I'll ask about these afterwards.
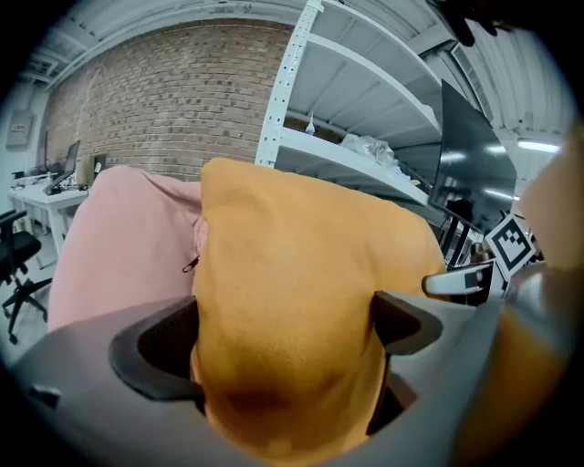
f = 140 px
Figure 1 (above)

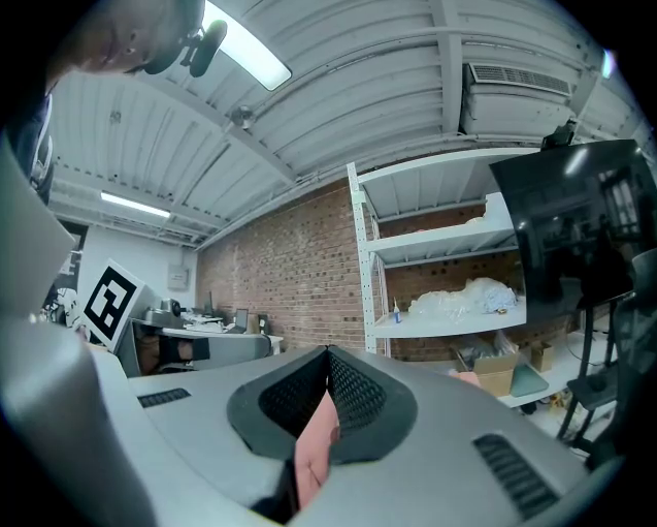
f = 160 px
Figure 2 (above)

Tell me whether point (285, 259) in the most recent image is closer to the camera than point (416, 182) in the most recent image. No.
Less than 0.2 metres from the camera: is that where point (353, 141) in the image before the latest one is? No.
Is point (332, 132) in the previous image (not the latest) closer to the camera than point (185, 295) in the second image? Yes.
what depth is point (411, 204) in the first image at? 0.755 metres.
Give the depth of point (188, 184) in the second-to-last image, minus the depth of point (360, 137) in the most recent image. -1.330 metres.
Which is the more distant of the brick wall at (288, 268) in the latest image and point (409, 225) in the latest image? The brick wall at (288, 268) in the latest image.
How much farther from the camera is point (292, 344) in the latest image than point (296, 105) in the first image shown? 0.965 metres.
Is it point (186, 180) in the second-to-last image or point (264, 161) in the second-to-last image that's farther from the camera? Point (186, 180) in the second-to-last image.
